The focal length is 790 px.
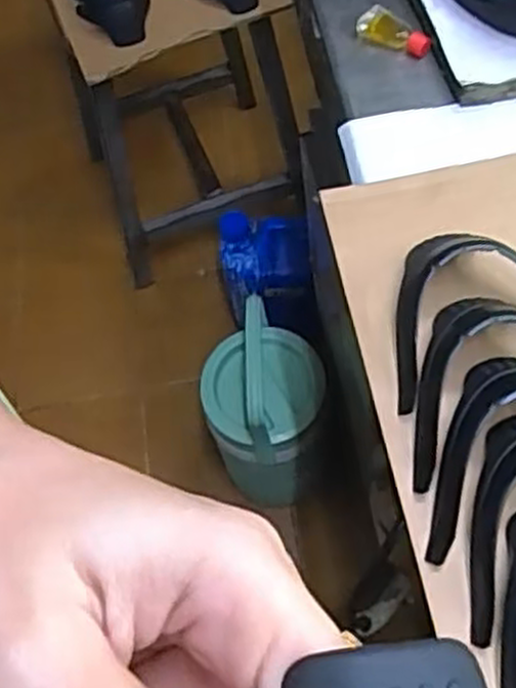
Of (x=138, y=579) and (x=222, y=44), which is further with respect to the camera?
(x=222, y=44)

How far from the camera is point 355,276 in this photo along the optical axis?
1.431ft

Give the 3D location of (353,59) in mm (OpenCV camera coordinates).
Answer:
(67, -200, 531)

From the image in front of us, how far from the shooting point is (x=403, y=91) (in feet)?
1.658

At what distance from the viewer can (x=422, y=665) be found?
0.155m

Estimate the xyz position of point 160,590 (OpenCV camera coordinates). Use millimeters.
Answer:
(-19, 46, 163)

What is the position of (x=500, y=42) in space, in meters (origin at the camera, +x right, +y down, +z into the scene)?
(0.157, -0.195, 0.484)

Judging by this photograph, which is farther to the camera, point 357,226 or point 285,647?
point 357,226

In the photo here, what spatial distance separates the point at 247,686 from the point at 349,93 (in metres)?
0.424

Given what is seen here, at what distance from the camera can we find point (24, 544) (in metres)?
0.161

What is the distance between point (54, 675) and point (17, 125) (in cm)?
158.1

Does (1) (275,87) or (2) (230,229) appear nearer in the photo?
(2) (230,229)

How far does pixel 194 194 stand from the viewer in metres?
1.406

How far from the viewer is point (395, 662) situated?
15.4 centimetres

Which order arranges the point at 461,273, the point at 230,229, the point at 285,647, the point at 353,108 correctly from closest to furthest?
the point at 285,647 → the point at 461,273 → the point at 353,108 → the point at 230,229

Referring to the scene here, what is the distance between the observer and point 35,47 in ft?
5.215

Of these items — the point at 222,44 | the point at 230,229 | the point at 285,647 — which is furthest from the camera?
the point at 222,44

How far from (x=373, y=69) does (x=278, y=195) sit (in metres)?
0.787

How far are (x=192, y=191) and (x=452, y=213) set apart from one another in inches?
39.61

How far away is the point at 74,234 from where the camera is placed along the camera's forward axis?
5.019 ft

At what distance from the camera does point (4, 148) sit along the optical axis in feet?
5.176

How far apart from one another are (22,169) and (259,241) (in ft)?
2.303

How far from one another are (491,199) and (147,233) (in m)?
0.919
